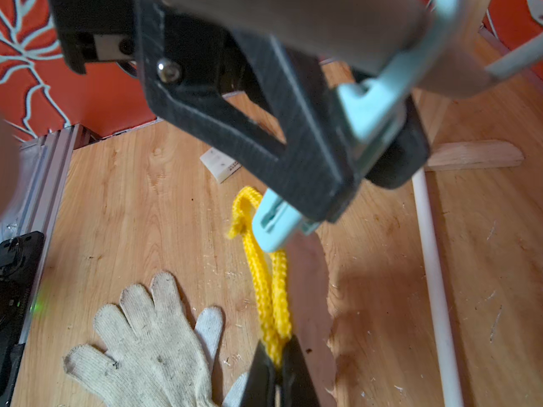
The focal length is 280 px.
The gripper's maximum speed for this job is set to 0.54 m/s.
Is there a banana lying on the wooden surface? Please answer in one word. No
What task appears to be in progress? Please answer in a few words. Handling a yellow cord near a clip
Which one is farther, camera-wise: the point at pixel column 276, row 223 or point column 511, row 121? point column 511, row 121
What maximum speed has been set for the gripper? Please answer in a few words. 0.54 m/s
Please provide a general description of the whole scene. A wooden surface is seen from above, with a pale knitted glove lying on it and a white rod to the right. In the foreground, black gripper parts appear near a light blue clip and a looped yellow cord. A red surface with a pale branching pattern is visible in the background.
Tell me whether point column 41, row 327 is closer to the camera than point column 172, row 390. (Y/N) N
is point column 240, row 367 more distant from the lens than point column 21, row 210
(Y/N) N
